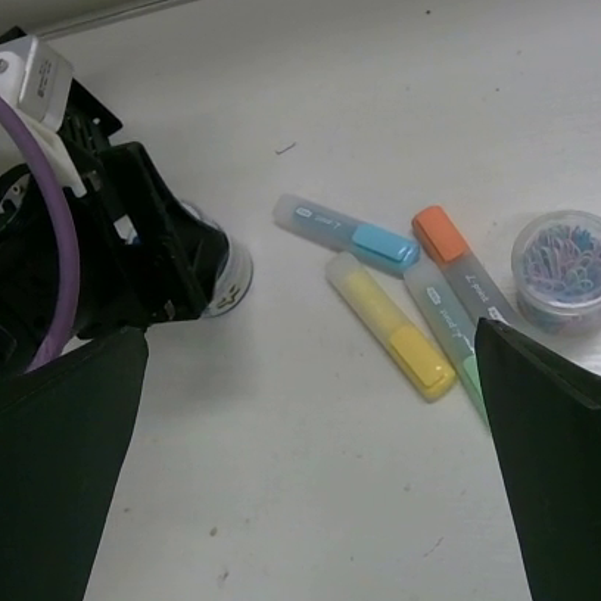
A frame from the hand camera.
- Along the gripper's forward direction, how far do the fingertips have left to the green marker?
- about 13.5 cm
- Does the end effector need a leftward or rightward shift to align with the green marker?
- right
